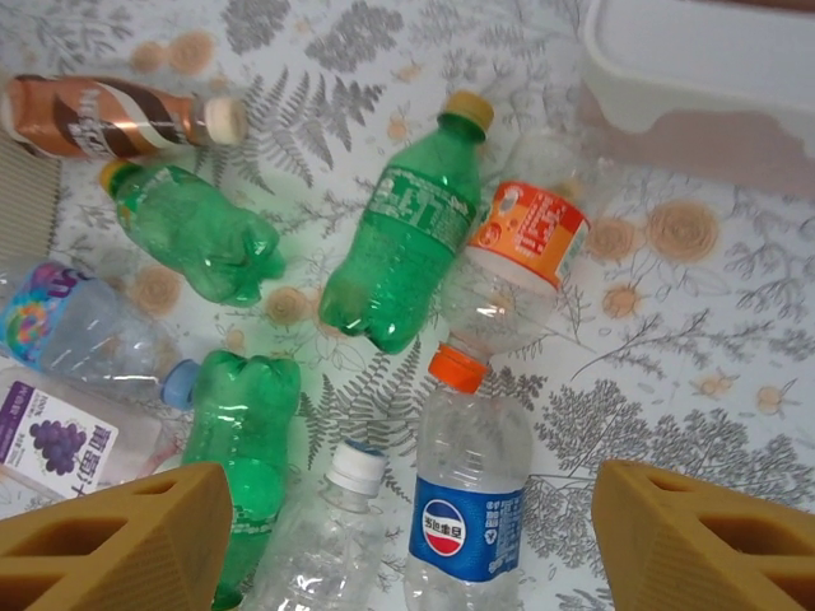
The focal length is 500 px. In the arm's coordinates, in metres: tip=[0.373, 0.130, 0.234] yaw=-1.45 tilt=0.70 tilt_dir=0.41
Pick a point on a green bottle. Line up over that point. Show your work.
Green bottle: at (417, 219)
Spot straight below the gripper: (487, 437)
Offset right in the image ≈ -0.033 m
Offset up in the image ≈ 0.114 m
Image right, in the arm's axes = (cos(yaw), sin(yaw)) = (cos(-1.45), sin(-1.45)) = (0.121, -0.993)
Image up, in the arm's axes = (-sin(yaw), cos(yaw)) = (0.993, 0.121)
Move = offset right × image right + offset up × image up = -0.033 × (0.121, -0.993) + 0.114 × (0.993, 0.121) = (0.109, 0.047) m
Target = tip + move = (0.373, 0.130) + (0.109, 0.047) = (0.482, 0.177) m
Length of the move = √(0.109² + 0.047²) = 0.119 m
Lined up already (within 0.02 m)? 0.119 ≥ 0.02, so no
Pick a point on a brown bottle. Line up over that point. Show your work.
Brown bottle: at (103, 117)
Spot straight below the gripper: (487, 437)
Offset right in the image ≈ -0.253 m
Offset up in the image ≈ 0.210 m
Image right, in the arm's axes = (cos(yaw), sin(yaw)) = (cos(-1.45), sin(-1.45)) = (0.121, -0.993)
Image up, in the arm's axes = (-sin(yaw), cos(yaw)) = (0.993, 0.121)
Move = offset right × image right + offset up × image up = -0.253 × (0.121, -0.993) + 0.210 × (0.993, 0.121) = (0.178, 0.277) m
Target = tip + move = (0.373, 0.130) + (0.178, 0.277) = (0.551, 0.407) m
Length of the move = √(0.178² + 0.277²) = 0.329 m
Lined up already (within 0.02 m)? 0.329 ≥ 0.02, so no
